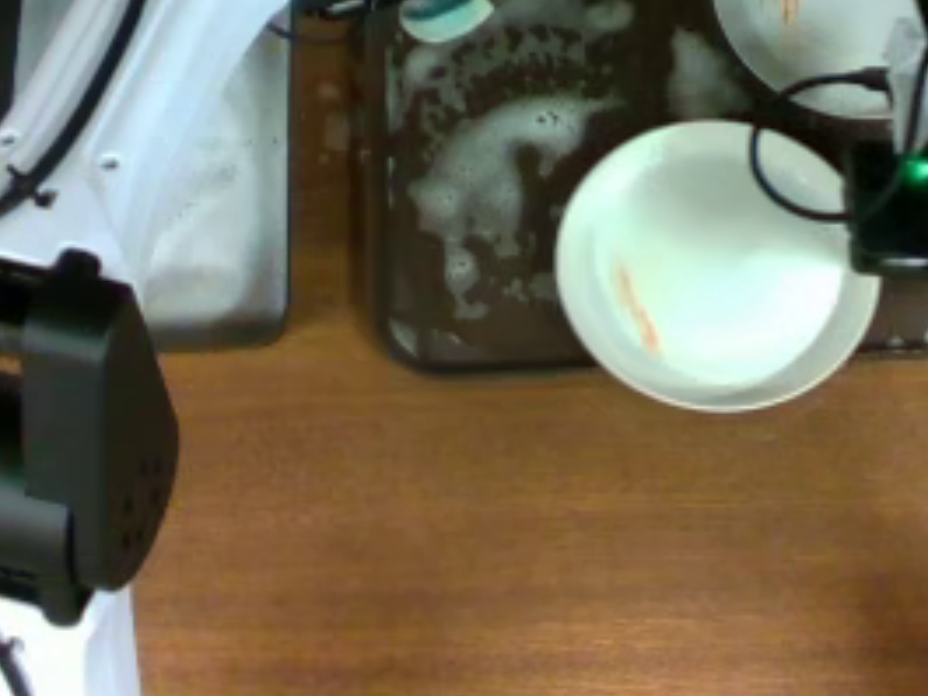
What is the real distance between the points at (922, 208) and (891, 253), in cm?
2.8
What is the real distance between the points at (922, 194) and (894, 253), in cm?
3.3
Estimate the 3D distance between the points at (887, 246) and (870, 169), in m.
0.042
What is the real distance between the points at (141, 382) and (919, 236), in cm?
43.9
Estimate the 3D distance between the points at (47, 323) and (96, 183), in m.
0.053
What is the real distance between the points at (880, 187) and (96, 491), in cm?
45.5
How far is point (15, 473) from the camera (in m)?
0.506
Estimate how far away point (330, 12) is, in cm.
79.8
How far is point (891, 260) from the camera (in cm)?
80.8
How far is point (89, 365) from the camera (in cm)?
46.9
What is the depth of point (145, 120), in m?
0.522
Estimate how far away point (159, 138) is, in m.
0.531
